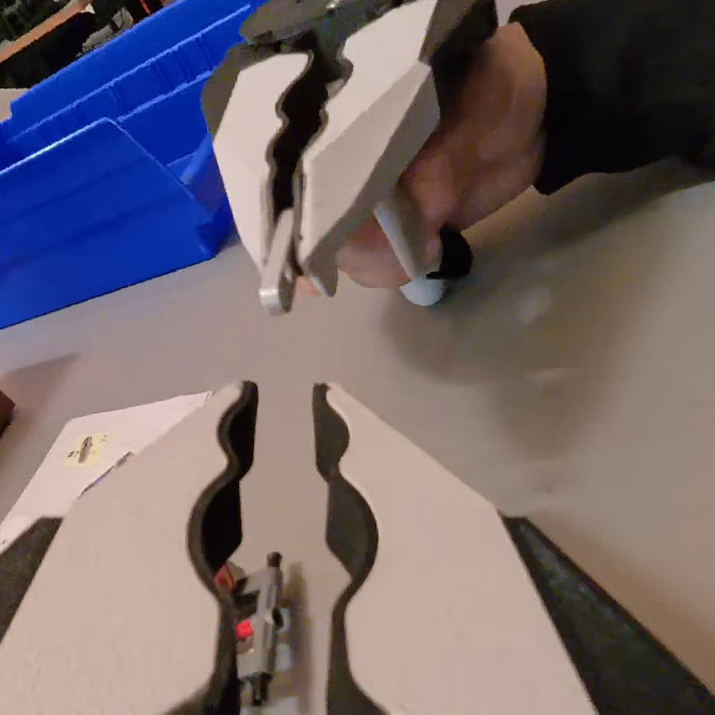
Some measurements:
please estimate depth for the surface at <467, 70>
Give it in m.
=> Around 0.227 m.
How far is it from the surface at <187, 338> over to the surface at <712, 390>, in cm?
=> Around 26.2 cm.
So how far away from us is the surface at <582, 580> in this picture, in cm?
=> Around 8.6 cm.
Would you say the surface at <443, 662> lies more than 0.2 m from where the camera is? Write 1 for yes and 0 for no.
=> 0
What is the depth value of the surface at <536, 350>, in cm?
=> Around 25.5 cm.
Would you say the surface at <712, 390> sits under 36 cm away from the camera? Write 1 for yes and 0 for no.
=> 1
